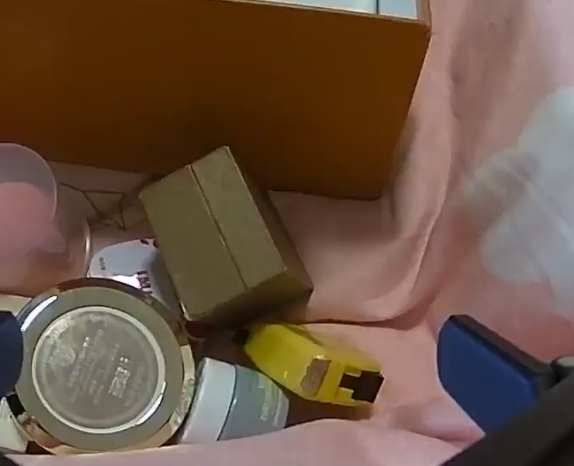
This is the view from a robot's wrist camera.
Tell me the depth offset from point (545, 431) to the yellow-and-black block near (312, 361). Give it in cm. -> 15.8
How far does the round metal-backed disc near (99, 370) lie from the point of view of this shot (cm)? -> 23.2
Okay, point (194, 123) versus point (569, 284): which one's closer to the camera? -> point (569, 284)
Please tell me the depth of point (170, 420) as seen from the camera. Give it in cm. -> 23.2
